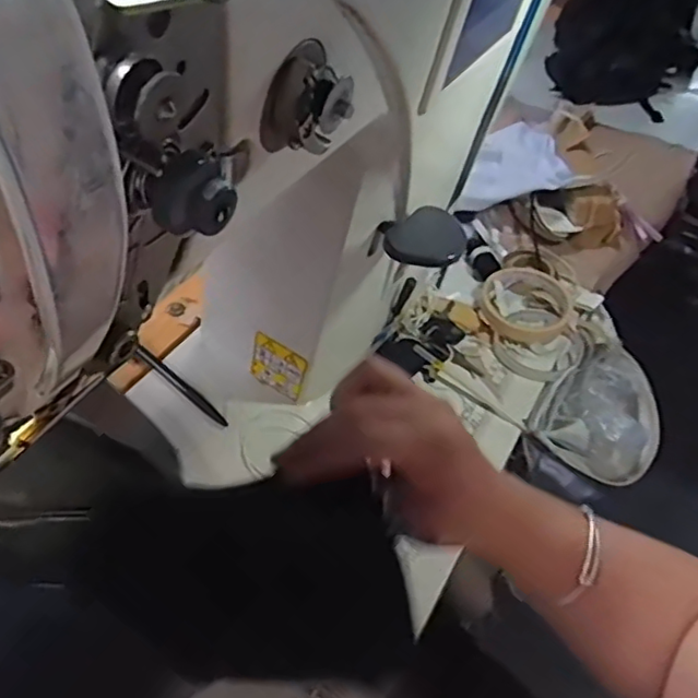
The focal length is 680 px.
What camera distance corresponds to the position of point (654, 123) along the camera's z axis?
0.949 meters

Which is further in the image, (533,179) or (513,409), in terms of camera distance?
(533,179)

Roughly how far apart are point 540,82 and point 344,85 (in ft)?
2.823

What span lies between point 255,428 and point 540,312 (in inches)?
12.27

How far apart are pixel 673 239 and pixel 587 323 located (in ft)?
4.770

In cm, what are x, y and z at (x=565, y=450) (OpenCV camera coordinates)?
(19.4, 9.1, 60.5)

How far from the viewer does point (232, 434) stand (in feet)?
1.778

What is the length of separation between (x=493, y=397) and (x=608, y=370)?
136 millimetres

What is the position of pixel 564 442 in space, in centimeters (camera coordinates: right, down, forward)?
(19.3, 8.4, 60.7)

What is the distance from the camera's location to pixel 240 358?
0.585 metres

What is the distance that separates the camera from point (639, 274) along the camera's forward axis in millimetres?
1760

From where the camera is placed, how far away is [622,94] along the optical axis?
1.008 meters

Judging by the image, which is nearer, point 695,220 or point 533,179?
point 533,179

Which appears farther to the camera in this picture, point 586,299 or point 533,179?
point 533,179

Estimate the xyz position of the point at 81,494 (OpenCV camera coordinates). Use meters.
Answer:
(-0.119, 0.065, 0.300)

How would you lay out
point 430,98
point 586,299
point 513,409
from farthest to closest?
point 586,299, point 513,409, point 430,98

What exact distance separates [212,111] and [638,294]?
5.827 ft

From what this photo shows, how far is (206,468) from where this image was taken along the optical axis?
1.683ft

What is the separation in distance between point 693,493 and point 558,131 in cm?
80.2

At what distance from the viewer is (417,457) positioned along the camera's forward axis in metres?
0.321

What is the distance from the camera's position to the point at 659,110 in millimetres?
981

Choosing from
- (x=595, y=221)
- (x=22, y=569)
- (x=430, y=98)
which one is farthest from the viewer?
(x=595, y=221)

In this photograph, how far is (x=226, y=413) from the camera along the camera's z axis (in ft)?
1.814
